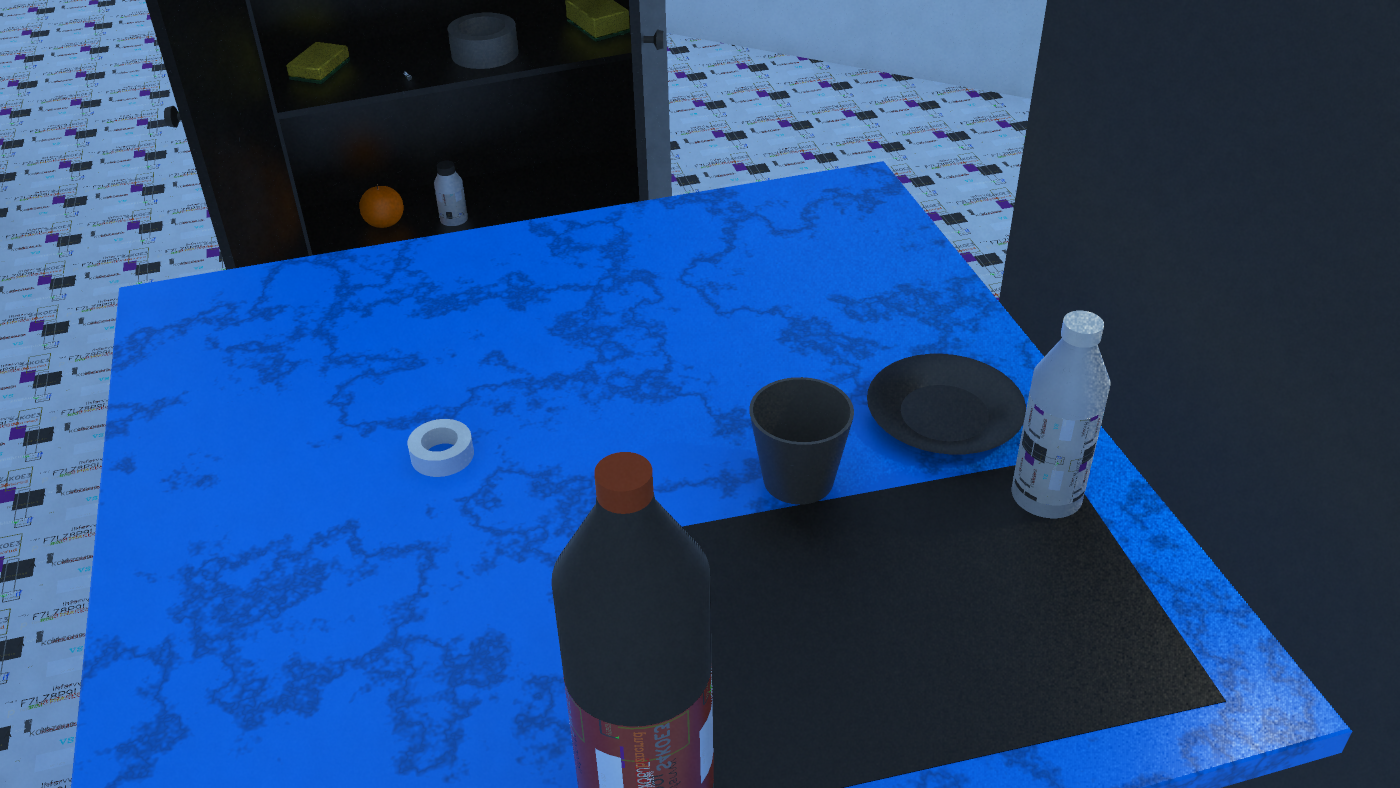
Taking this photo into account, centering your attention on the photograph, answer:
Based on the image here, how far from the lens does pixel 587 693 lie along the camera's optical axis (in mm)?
725

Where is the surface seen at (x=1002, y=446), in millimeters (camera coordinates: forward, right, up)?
(1140, 267, -46)

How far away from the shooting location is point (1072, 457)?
40.38 inches

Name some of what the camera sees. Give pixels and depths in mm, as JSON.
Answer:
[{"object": "bottle", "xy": [1062, 421], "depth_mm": 1004}, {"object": "cup", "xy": [800, 421], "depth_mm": 1110}]

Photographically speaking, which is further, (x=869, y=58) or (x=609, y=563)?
(x=869, y=58)

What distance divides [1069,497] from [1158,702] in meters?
0.191

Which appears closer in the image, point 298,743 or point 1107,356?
point 298,743

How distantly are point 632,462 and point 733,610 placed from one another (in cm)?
35.8

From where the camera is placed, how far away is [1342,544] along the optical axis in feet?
3.829

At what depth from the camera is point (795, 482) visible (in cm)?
106.4

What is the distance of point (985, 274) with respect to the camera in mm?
2642

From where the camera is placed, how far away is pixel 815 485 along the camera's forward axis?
1070 mm

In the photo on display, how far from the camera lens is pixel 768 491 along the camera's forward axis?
1098 mm

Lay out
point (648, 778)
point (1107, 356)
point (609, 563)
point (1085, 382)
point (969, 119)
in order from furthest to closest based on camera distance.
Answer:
point (969, 119) → point (1107, 356) → point (1085, 382) → point (648, 778) → point (609, 563)

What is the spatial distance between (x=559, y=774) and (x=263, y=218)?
49.49 inches

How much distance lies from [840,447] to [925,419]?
0.472 feet

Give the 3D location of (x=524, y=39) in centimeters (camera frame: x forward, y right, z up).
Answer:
(215.2, -29.3, 59.1)

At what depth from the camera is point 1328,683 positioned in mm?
1224
